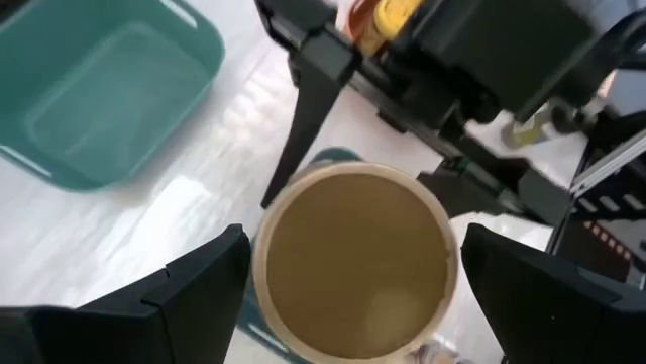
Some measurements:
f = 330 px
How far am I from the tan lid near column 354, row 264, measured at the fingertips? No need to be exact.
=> approx. 1 cm
